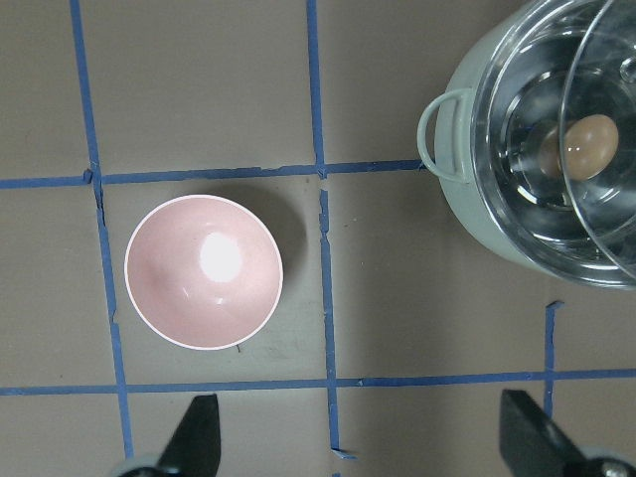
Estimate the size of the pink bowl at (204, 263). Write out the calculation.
Actual size ~ 14.8 cm
Opposite edges: (124, 272), (281, 272)
Apparent size = 281 - 124 = 157 px
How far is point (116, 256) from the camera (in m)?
0.505
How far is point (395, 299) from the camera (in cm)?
50.2
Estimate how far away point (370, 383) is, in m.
0.517
